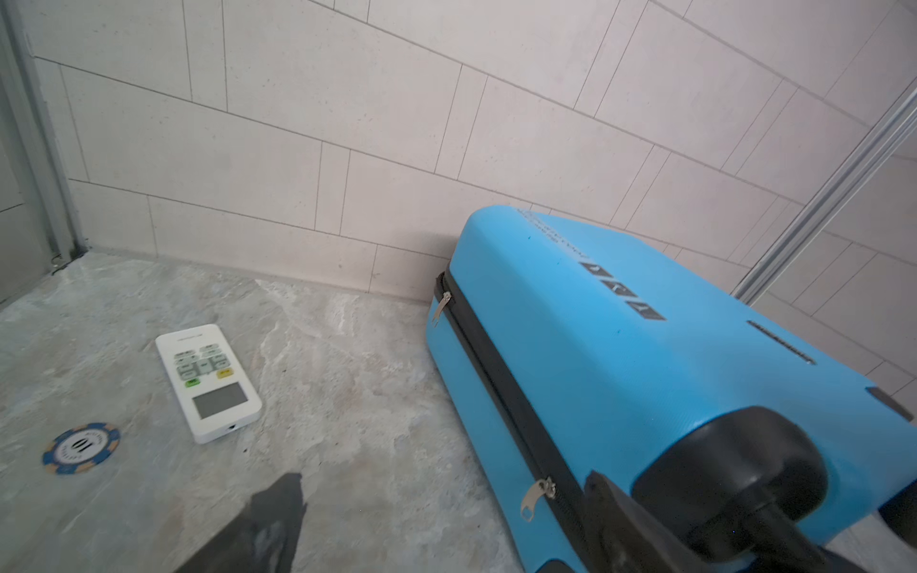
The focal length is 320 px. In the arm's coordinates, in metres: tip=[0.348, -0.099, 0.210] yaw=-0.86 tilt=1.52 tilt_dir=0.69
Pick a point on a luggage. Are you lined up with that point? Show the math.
Luggage: pixel (609, 368)
Where the gripper would land if lowered vertically: below the image
Error right in the image ≈ 0.123 m
Error up in the image ≈ 0.106 m
Image right, in the arm's axes = (cos(yaw), sin(yaw)) = (cos(-0.86), sin(-0.86)) = (0.652, -0.758)
Image up, in the arm's axes = (-sin(yaw), cos(yaw)) = (0.758, 0.652)
Move = error right * image right + error up * image up = 0.123 * (0.652, -0.758) + 0.106 * (0.758, 0.652) = (0.161, -0.024) m
New position = tip + move = (0.348, -0.099) + (0.161, -0.024) = (0.509, -0.123) m
Distance to move = sqrt(0.161^2 + (-0.024)^2) = 0.163 m
Lined up (within 0.02 m)? 0.163 >= 0.02, so no
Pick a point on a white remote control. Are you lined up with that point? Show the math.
White remote control: pixel (218, 398)
Where the gripper would land if lowered vertically: below the image
Error right in the image ≈ -0.159 m
Error up in the image ≈ 0.163 m
Image right, in the arm's axes = (cos(yaw), sin(yaw)) = (cos(-0.86), sin(-0.86)) = (0.652, -0.758)
Image up, in the arm's axes = (-sin(yaw), cos(yaw)) = (0.758, 0.652)
Move = error right * image right + error up * image up = -0.159 * (0.652, -0.758) + 0.163 * (0.758, 0.652) = (0.020, 0.227) m
New position = tip + move = (0.348, -0.099) + (0.020, 0.227) = (0.368, 0.128) m
Distance to move = sqrt(0.020^2 + 0.227^2) = 0.228 m
Lined up (within 0.02 m)? 0.228 >= 0.02, so no
